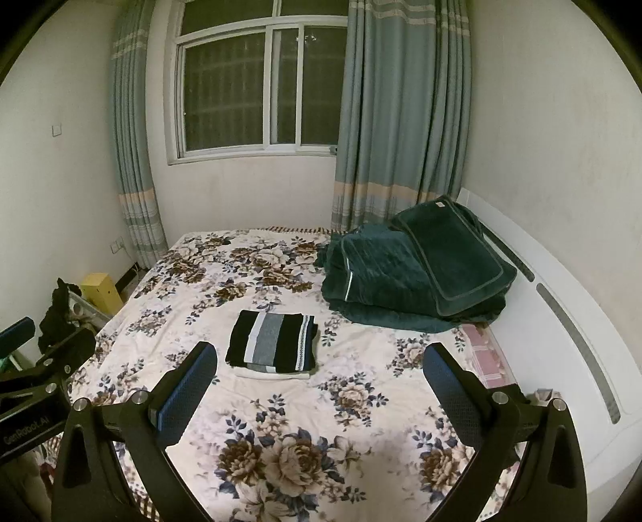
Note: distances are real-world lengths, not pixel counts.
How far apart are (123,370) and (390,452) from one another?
0.84 metres

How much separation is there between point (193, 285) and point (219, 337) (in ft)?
1.20

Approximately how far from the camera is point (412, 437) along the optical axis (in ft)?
1.73

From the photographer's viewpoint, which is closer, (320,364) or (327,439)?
(327,439)

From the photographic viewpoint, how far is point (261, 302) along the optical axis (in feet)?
3.24

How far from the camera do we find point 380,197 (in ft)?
5.01

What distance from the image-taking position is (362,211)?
1.61 meters

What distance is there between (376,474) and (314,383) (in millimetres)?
323

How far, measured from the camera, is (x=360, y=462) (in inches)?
18.74

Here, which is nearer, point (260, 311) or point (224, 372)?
point (224, 372)

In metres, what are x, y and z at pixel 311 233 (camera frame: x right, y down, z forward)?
(-0.086, -0.232, 1.605)

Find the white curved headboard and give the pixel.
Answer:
[562, 321]

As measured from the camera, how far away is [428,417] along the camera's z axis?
1.900ft

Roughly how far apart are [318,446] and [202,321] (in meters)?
0.61

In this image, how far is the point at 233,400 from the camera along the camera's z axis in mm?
606

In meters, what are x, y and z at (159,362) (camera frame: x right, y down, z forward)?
(-0.544, 0.305, 0.665)

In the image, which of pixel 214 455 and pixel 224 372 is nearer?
pixel 214 455

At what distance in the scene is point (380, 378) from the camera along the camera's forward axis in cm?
70.8
